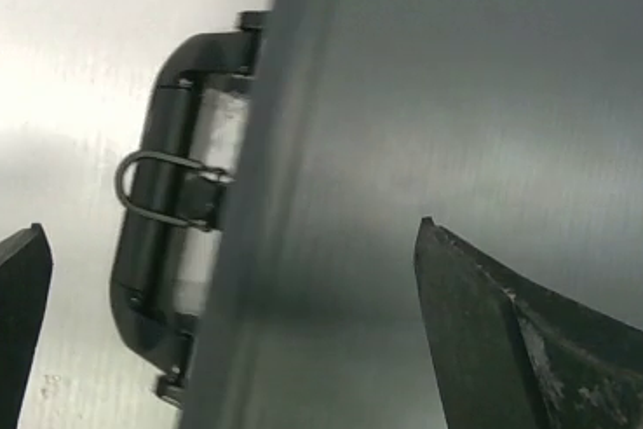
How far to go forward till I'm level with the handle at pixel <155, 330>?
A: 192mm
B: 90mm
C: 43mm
C
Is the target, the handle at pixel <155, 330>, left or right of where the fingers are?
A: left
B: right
A
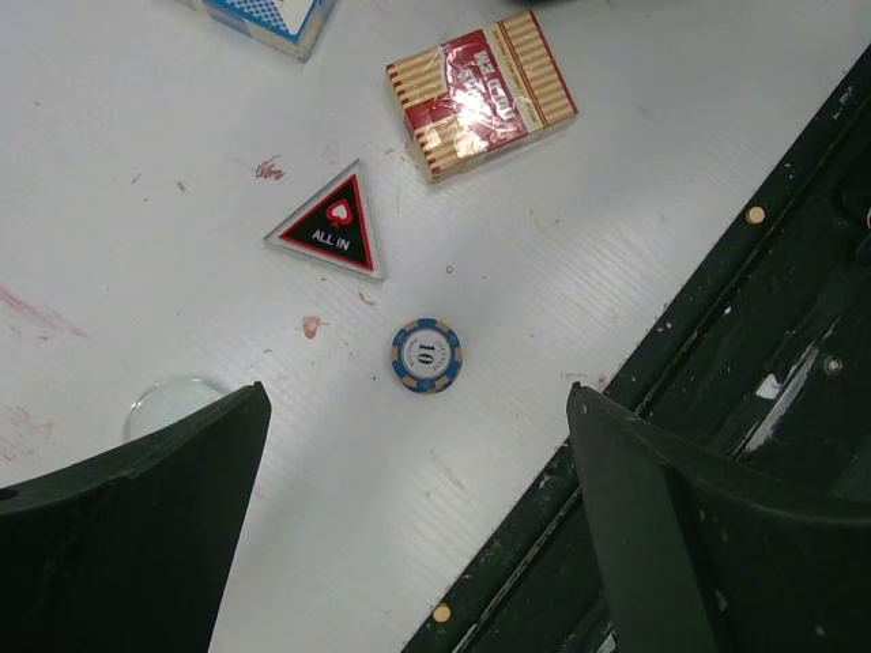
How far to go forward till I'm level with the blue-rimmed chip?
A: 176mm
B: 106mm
B
